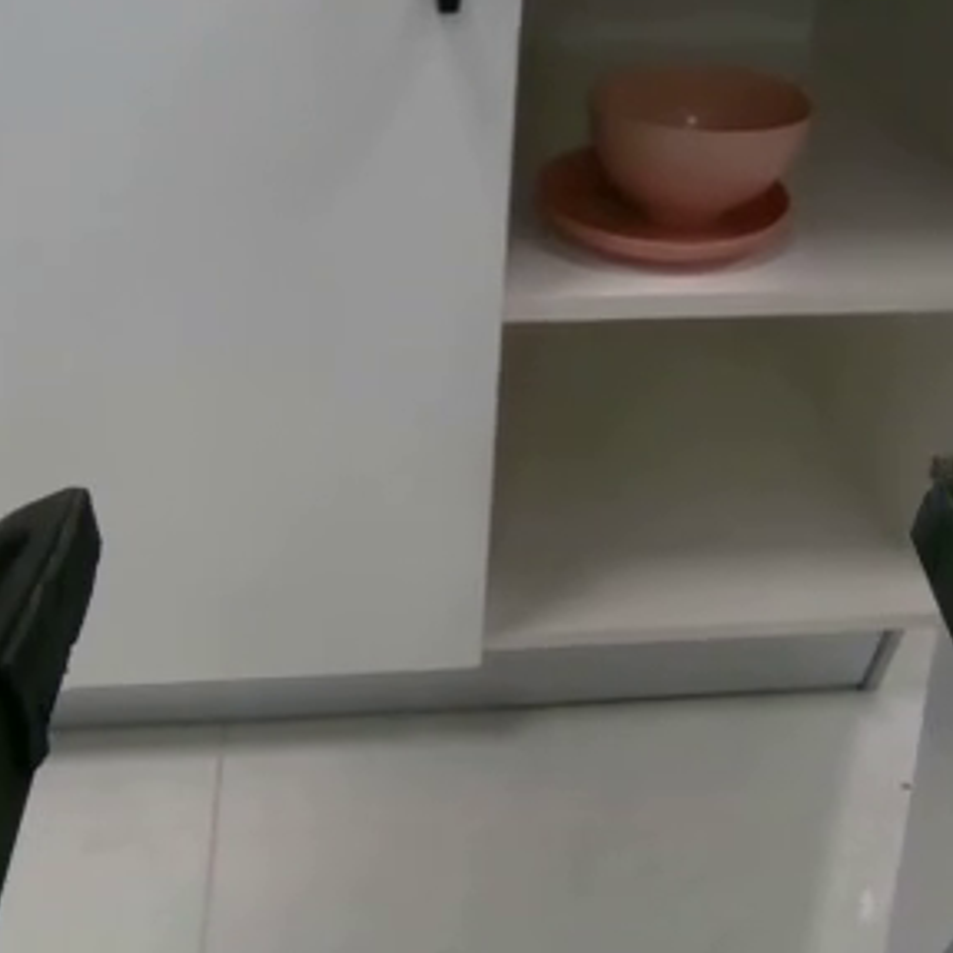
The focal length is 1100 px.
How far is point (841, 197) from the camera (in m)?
0.753
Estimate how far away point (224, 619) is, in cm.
76.2
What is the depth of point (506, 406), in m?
1.005
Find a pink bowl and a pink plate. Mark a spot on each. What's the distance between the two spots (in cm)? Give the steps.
Pink bowl: pixel (718, 161), depth ~ 66.0 cm
Pink plate: pixel (592, 217), depth ~ 69.1 cm
Offset across the image ~ 7.6 cm
Depth offset = 69.1 - 66.0 = 3.1 cm
Straight-line distance = sqrt(offset across the image**2 + depth offset**2) = sqrt(7.6**2 + 3.1**2) = 8.2 cm
